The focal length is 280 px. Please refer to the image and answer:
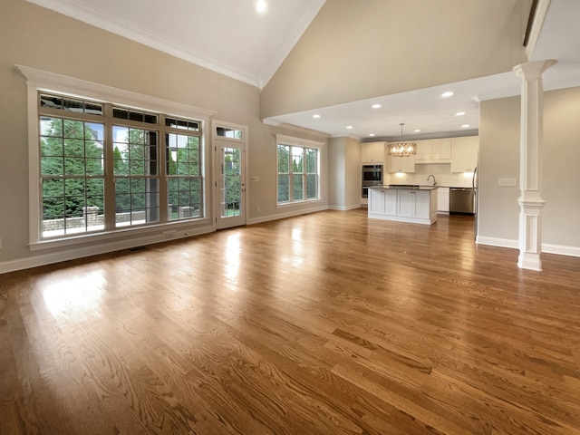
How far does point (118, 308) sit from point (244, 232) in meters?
3.71

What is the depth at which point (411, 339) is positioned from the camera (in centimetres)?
206

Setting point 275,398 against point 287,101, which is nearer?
point 275,398

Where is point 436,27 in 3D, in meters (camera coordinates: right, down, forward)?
(2.31, -3.00, 4.43)

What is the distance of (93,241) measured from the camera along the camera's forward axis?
4445 millimetres

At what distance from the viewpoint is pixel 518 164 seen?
462cm

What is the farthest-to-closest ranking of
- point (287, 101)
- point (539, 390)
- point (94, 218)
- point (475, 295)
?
point (287, 101) > point (94, 218) > point (475, 295) > point (539, 390)

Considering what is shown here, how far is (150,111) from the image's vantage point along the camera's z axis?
5.07 m

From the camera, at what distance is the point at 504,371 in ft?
5.64

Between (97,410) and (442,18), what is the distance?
6.02m

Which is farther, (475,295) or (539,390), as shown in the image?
(475,295)

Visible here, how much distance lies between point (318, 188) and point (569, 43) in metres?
7.32

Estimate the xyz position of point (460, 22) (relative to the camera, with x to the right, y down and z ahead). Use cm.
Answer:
(257, -294, 422)

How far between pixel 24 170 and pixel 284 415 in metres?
4.47

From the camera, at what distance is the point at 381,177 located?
10484 mm

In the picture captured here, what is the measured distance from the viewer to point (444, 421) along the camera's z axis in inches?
53.0

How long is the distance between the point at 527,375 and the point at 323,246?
131 inches

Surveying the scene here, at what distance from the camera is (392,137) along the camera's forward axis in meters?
10.6

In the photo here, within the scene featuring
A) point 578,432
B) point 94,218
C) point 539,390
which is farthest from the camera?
point 94,218

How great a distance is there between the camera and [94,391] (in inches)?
61.0

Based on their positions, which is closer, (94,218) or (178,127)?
(94,218)

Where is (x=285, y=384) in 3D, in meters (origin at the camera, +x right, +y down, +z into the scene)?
(-0.02, 0.96, 1.61)

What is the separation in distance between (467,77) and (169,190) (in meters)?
5.42
